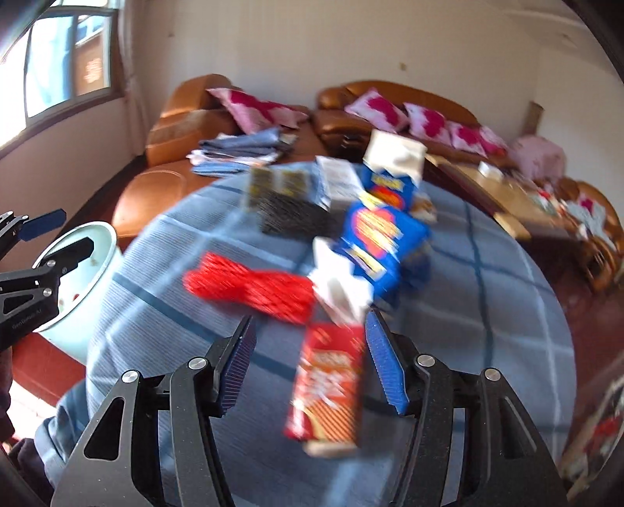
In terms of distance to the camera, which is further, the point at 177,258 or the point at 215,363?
the point at 177,258

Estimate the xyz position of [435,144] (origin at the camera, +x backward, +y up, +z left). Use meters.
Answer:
(-1.756, 0.983, -1.125)

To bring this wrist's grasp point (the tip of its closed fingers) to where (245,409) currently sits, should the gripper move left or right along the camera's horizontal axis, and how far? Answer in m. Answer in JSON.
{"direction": "left", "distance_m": 0.043}

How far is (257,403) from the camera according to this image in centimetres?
13.7

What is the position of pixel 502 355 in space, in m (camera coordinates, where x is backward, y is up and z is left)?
(-0.159, -0.096, -0.185)

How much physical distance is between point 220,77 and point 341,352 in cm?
194.6

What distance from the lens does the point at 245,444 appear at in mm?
111

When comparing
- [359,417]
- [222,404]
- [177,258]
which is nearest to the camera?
[222,404]

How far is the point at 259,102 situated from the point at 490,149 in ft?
7.697

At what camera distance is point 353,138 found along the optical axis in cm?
161.4

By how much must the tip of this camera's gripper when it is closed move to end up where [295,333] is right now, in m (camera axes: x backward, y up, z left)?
(-0.056, -0.025, 0.012)

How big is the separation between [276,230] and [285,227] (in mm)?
11

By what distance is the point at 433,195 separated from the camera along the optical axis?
14.69 inches

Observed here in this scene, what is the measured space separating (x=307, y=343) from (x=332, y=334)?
18mm

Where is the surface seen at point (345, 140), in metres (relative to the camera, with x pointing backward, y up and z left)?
(-1.622, 0.847, -0.272)

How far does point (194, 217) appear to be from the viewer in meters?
0.279

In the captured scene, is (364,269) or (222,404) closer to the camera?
(222,404)

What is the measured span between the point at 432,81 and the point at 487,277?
296.7 cm

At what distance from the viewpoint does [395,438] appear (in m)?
0.119

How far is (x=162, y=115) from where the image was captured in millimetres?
1050

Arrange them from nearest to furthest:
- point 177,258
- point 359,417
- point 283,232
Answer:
point 359,417, point 177,258, point 283,232

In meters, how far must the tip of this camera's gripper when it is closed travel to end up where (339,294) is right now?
0.050

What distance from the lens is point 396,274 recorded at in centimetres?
15.0

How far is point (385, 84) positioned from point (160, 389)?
8.933 ft

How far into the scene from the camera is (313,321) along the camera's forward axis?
19.3 centimetres

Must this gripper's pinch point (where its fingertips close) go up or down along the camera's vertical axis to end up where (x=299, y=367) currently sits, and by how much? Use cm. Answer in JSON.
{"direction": "down", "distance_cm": 4.5}
